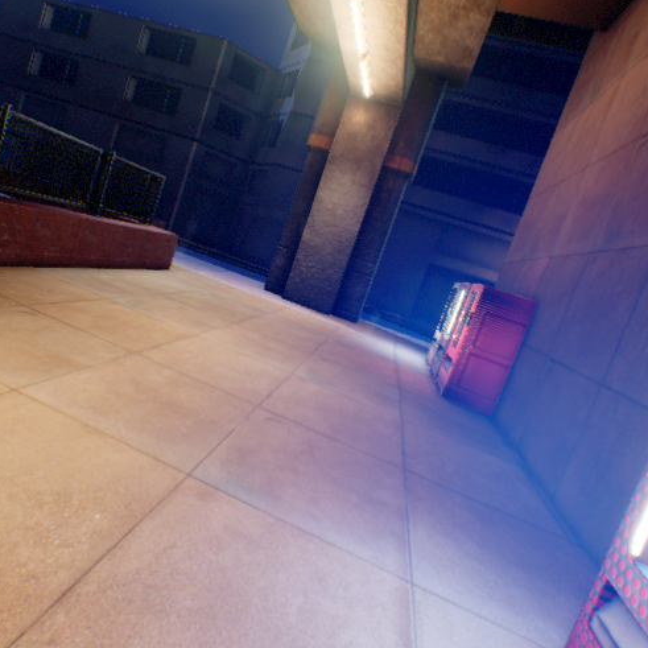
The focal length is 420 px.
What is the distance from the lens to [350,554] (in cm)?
272

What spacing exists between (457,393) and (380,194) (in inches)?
266

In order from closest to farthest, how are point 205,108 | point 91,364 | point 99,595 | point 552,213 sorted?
point 99,595
point 91,364
point 552,213
point 205,108

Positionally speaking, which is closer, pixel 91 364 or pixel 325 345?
pixel 91 364

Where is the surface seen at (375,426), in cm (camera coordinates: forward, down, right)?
(499, 115, 56)

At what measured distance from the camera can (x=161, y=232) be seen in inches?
373

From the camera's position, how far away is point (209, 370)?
15.8 ft

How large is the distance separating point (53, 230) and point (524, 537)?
7328 mm

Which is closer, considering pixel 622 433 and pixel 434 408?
pixel 622 433

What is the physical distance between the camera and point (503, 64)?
21.6 meters

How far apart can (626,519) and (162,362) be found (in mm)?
3978

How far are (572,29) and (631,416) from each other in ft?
40.0

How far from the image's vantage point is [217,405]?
4001 mm

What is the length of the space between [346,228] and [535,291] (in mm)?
5879

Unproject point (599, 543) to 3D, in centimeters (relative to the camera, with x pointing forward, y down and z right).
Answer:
(382, 177, 223)

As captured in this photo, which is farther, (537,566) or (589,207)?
(589,207)

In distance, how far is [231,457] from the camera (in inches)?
128

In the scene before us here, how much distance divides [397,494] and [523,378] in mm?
3790

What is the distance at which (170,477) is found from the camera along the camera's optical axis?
2757 millimetres

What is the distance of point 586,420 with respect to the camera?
459cm

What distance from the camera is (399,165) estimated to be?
11893mm

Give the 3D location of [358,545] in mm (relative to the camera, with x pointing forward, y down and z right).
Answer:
(2836, 1393, 202)

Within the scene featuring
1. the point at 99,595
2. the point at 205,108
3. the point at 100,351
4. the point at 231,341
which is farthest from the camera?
the point at 205,108
